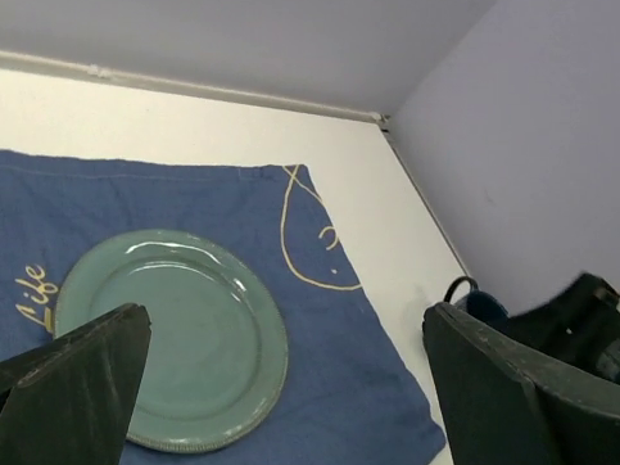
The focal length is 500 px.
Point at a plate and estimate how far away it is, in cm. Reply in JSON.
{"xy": [168, 338], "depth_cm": 45.9}
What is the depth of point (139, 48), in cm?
62.3
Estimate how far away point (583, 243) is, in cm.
72.3
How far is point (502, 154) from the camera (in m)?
0.81
